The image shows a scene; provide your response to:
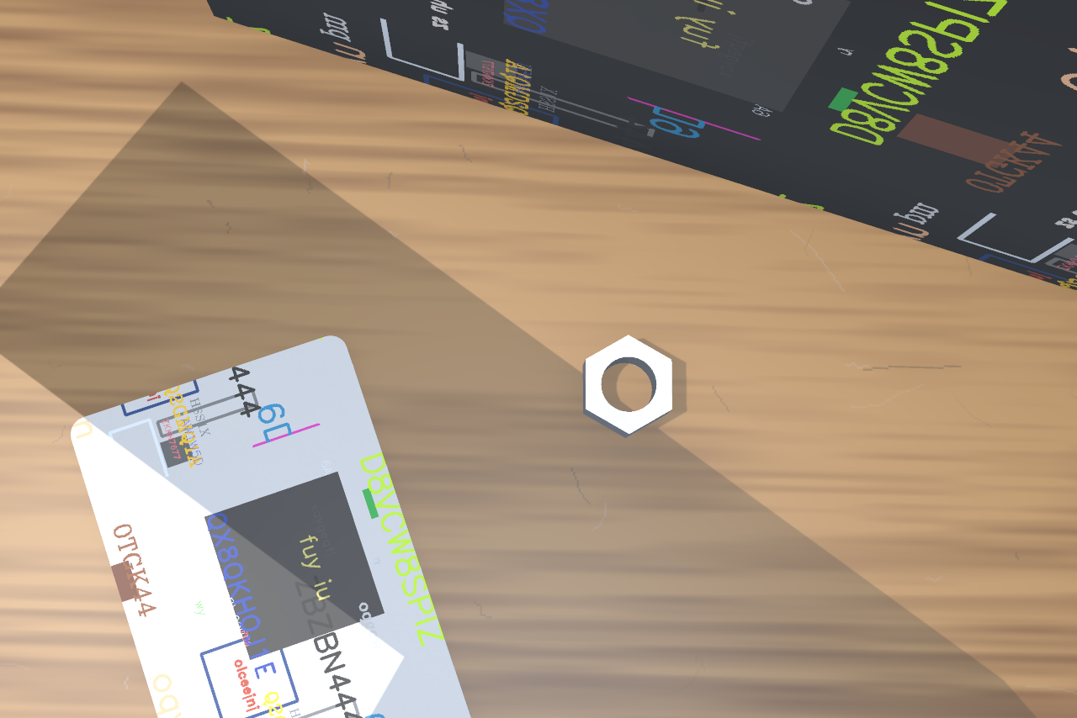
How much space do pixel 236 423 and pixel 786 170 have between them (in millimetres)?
112

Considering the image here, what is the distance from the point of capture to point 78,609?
30.5 centimetres

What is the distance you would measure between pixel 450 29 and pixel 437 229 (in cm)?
4.6

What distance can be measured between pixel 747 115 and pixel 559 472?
0.077m

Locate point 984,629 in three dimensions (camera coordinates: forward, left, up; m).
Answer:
(0.310, -0.084, -0.051)

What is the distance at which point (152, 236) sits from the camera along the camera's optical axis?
31.5 cm

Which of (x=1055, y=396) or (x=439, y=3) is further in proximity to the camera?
(x=1055, y=396)

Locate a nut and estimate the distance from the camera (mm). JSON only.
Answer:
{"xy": [640, 359], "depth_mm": 306}

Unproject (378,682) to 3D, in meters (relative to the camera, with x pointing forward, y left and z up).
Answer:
(0.304, 0.030, -0.060)

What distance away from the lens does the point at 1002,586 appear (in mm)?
311

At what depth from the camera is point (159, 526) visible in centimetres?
30.7

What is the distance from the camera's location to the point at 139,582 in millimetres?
305

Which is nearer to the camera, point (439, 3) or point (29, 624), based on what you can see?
point (439, 3)

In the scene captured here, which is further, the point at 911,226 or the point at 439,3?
the point at 911,226

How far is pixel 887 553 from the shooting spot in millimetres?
311

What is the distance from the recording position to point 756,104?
272 millimetres

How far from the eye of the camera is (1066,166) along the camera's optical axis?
25.5 cm

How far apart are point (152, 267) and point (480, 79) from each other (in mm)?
72
